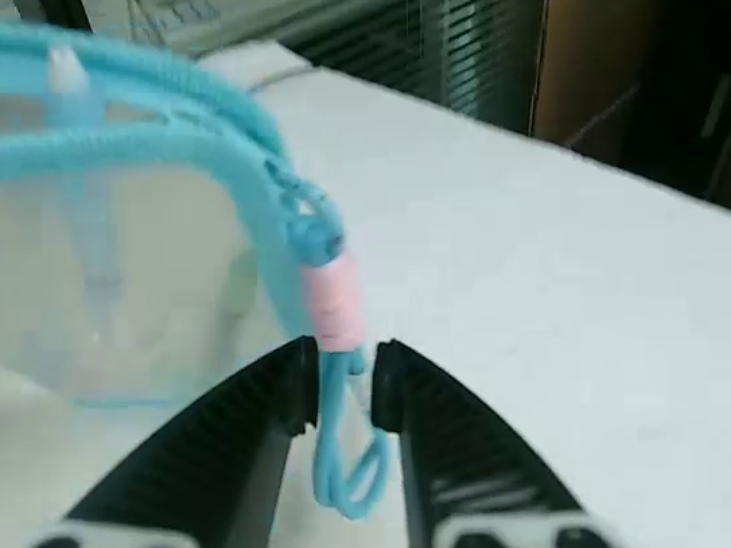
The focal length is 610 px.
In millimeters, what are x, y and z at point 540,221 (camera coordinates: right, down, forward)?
(118, -35, 410)

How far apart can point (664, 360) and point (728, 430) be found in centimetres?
4.5

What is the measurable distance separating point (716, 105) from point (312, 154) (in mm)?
1369

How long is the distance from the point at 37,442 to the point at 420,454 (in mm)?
282

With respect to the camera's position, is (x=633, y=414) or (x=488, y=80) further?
(x=488, y=80)

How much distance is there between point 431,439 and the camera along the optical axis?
0.337ft

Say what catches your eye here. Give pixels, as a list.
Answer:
- pouch [76,267]

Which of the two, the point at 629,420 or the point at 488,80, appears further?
the point at 488,80

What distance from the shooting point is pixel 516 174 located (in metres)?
0.451

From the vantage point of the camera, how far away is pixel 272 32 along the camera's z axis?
2.303ft

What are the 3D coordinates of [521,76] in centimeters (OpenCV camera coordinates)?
(26.3, -33.3, 102.4)

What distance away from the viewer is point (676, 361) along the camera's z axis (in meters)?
0.320

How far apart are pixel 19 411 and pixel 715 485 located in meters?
0.344

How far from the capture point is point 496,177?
1.478 feet

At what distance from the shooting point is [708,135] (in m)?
1.518

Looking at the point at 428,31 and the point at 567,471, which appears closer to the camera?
the point at 567,471

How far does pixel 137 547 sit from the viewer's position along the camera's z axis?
0.074 metres

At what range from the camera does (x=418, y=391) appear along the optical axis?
0.119 meters
